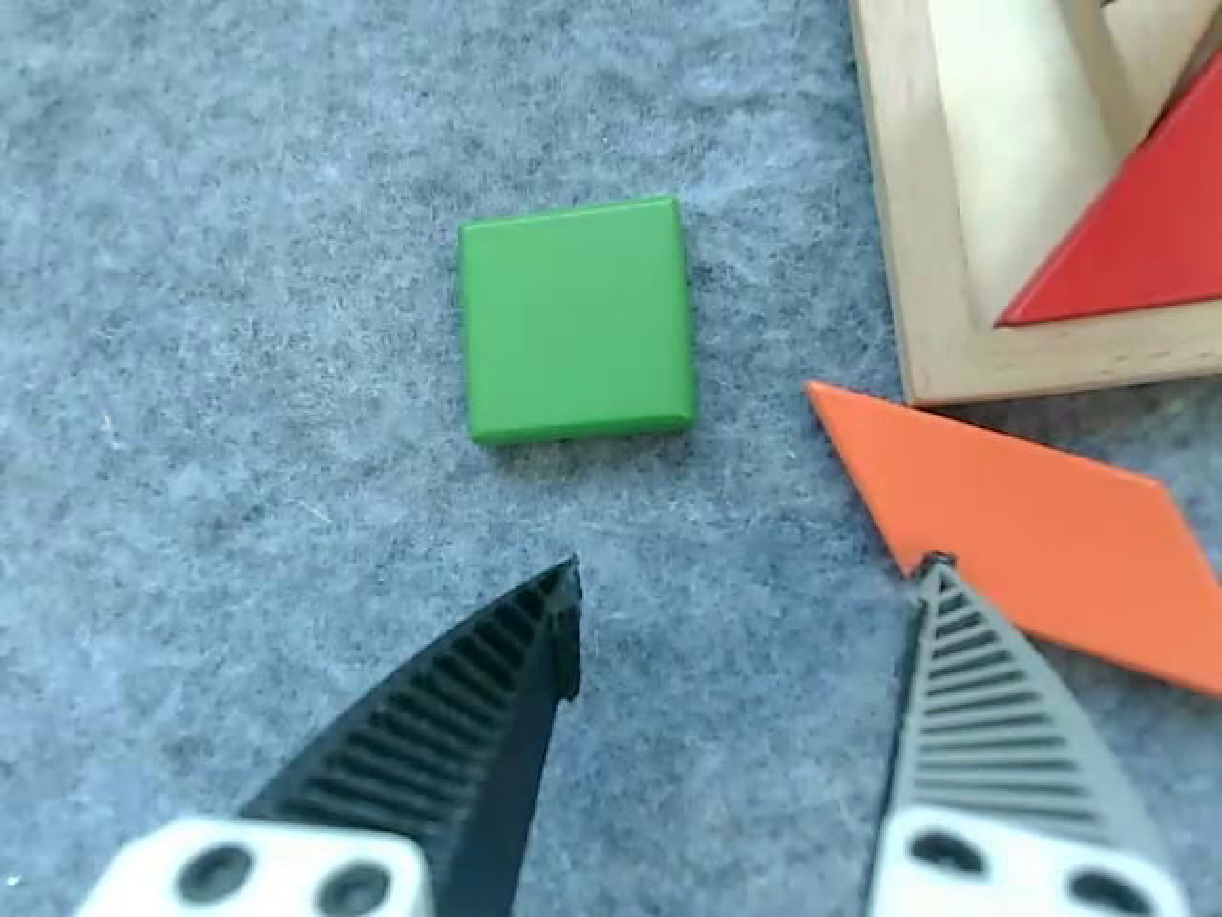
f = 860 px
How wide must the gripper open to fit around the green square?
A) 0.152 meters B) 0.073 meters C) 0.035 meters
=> C
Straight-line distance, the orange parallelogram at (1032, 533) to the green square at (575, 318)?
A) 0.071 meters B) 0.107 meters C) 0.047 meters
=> A
